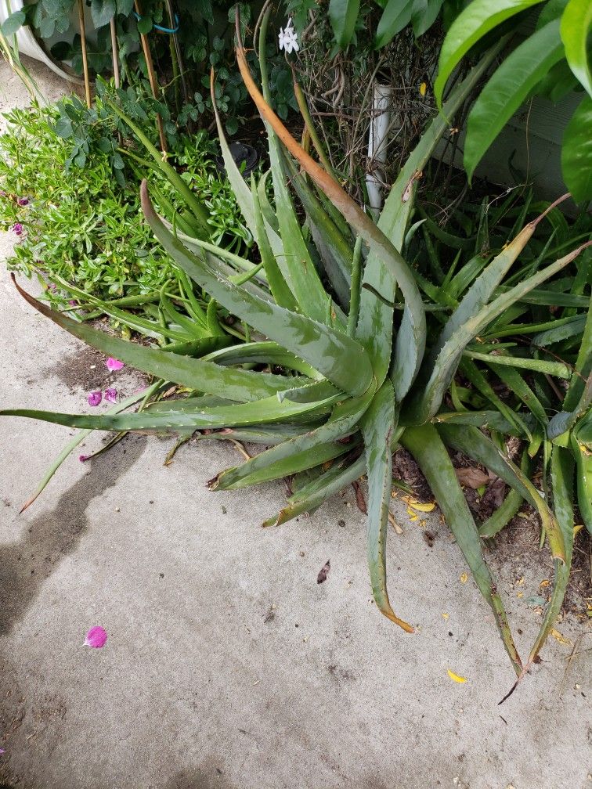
Query: The white pvc pipe near 377,142 less wide than 0.089 ft?
a) Yes
b) No
Result: b
Query: Depth reading at the white pvc pipe near 377,142?
a) 2.9 ft
b) 5.8 ft
Result: b
Query: quick check: the bamboo stake near 114,54 or the curved aloe leaf near 363,230 closer to cam?
a) the bamboo stake
b) the curved aloe leaf
Result: b
